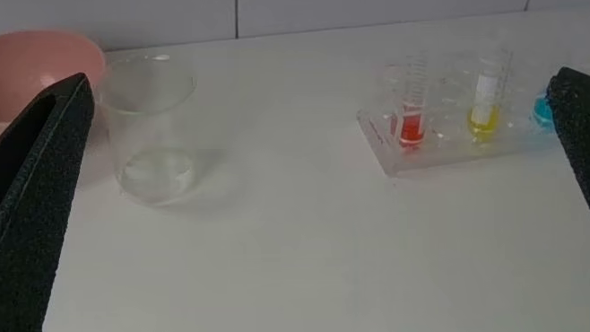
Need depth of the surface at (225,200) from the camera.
~0.502 m.

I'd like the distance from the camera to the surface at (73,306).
~0.424 m.

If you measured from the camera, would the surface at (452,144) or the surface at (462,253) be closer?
The surface at (462,253).

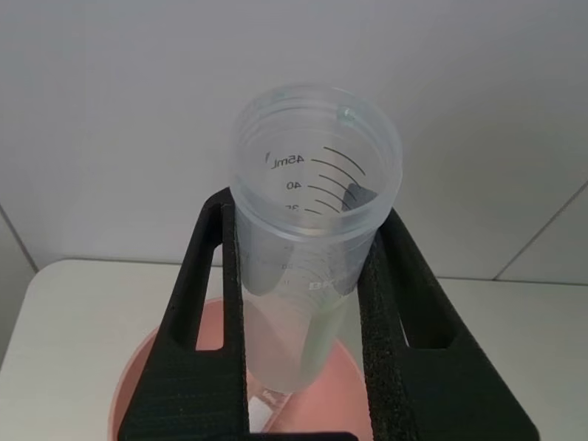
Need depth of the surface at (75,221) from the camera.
~0.344 m.

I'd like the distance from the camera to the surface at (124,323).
~0.365 m.

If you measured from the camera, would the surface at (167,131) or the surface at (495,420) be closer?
The surface at (495,420).

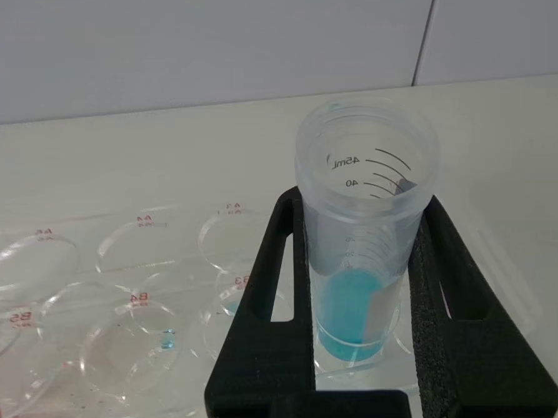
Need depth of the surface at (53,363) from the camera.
~0.210 m.

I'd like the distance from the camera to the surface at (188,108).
~0.353 m.

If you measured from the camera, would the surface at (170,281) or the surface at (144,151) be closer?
The surface at (170,281).

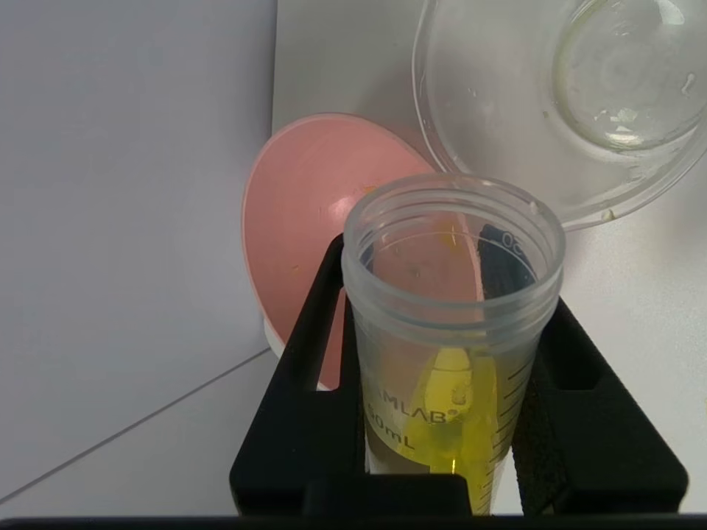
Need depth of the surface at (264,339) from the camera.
~0.439 m.

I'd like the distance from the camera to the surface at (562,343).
~0.087 m.

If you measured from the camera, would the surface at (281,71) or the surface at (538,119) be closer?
The surface at (538,119).

